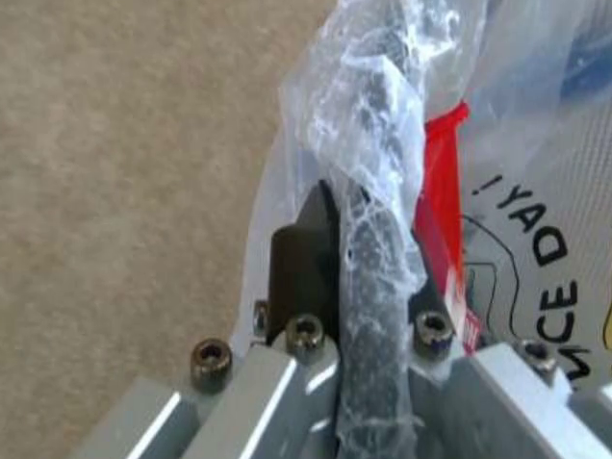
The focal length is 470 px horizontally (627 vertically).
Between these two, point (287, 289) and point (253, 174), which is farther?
point (253, 174)

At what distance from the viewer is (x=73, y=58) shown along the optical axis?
1.674ft

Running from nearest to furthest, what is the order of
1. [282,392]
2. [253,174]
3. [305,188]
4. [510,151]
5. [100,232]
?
[282,392], [305,188], [510,151], [100,232], [253,174]

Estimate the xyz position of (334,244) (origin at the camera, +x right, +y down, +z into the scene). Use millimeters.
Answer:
(7, 3, 118)

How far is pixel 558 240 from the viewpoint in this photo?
0.821 feet

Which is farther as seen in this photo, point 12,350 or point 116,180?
point 116,180

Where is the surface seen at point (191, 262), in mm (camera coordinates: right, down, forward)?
(-120, 25, 483)

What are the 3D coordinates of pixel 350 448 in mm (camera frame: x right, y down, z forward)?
(10, 36, 102)

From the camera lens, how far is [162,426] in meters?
0.082

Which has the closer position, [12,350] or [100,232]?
[12,350]

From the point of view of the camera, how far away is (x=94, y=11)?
21.08 inches

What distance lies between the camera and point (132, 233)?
1.548 ft

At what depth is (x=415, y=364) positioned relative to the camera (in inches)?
4.01

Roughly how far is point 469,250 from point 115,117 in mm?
390

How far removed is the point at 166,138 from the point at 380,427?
1.514 feet

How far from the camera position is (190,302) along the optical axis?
0.471 meters

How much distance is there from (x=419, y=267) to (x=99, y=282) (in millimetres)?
408

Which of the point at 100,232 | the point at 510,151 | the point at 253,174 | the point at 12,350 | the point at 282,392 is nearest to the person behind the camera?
the point at 282,392

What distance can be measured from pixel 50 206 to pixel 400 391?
17.63 inches

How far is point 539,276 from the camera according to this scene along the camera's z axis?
26.2 cm

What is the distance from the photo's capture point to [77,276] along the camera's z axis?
1.451 feet

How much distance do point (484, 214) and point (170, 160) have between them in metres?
0.351

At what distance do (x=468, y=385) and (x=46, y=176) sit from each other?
1.562 ft
